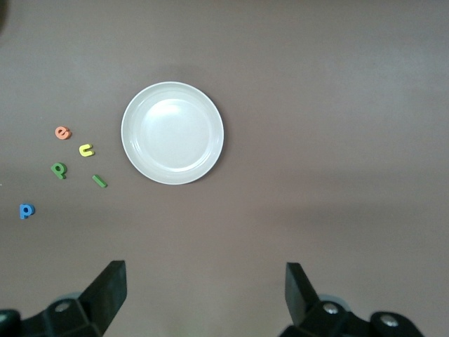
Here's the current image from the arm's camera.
1. How wide is the beige plate at x=172, y=133, so I know how far to open the claw in centimetres?
20.0
2. How far from the camera would you say the beige plate at x=172, y=133 is in centimetres?
54.5
